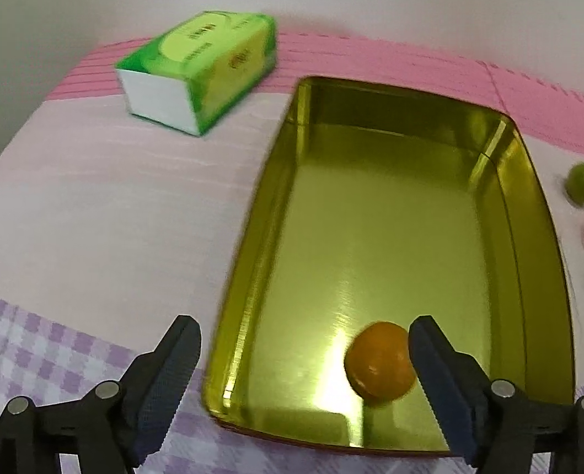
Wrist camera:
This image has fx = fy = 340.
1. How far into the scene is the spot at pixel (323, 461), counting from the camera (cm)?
Approximately 14.7cm.
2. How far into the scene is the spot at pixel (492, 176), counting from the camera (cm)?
Approximately 24.8cm.
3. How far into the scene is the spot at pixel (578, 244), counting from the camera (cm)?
Approximately 21.0cm.
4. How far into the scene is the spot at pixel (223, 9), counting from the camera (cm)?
Approximately 36.8cm.
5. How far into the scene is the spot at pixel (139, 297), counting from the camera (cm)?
Approximately 19.8cm.
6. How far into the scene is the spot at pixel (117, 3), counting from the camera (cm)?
Approximately 35.8cm.
